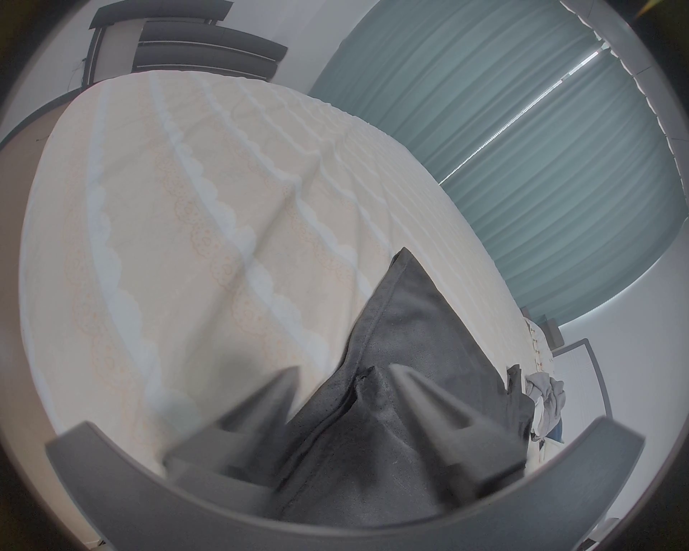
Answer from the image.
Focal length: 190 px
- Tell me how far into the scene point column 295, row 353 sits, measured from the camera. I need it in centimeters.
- 10.1 cm
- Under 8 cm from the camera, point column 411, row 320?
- nope
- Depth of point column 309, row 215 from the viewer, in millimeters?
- 165 mm
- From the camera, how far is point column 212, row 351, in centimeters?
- 7.5 cm
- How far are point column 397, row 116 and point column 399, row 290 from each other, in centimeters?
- 172.5 cm
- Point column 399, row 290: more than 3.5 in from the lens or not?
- yep
